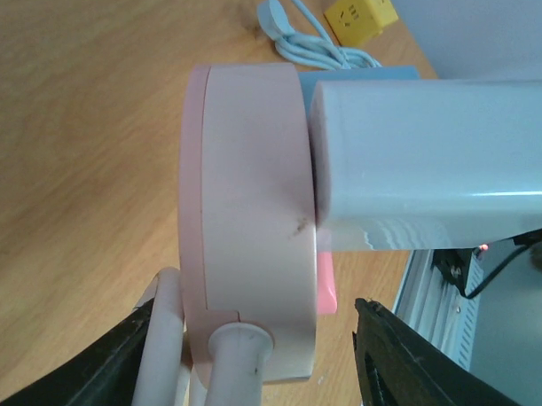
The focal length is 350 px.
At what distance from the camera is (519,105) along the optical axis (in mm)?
65

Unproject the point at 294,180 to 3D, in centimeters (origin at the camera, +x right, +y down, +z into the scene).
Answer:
(0.5, -0.4, 6.9)

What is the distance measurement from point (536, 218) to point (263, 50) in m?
0.336

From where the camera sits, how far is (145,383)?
0.206ft

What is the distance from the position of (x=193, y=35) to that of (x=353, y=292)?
0.964 feet

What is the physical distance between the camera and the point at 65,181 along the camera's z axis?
0.218 meters

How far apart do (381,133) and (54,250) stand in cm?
21.1

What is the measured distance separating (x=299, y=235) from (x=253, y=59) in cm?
32.1

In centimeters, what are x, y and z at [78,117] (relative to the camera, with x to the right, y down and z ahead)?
(-13.1, -5.8, 23.1)

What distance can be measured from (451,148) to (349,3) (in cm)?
42.8

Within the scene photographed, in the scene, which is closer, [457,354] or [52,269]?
[52,269]

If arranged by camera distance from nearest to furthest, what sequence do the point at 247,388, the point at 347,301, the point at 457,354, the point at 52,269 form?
the point at 247,388 < the point at 52,269 < the point at 347,301 < the point at 457,354

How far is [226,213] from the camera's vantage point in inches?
2.66

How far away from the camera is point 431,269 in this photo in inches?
18.14

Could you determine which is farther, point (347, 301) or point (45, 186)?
point (347, 301)

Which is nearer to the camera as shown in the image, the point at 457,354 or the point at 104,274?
the point at 104,274

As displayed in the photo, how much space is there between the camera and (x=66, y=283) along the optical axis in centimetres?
20.6

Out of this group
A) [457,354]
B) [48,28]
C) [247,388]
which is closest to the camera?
[247,388]

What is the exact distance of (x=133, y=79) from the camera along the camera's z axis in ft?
0.861

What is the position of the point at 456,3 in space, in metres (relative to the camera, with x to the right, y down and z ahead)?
(0.316, -0.341, 0.586)

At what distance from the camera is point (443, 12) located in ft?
1.980

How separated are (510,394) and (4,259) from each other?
2.079 ft

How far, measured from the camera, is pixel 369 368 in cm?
8.5
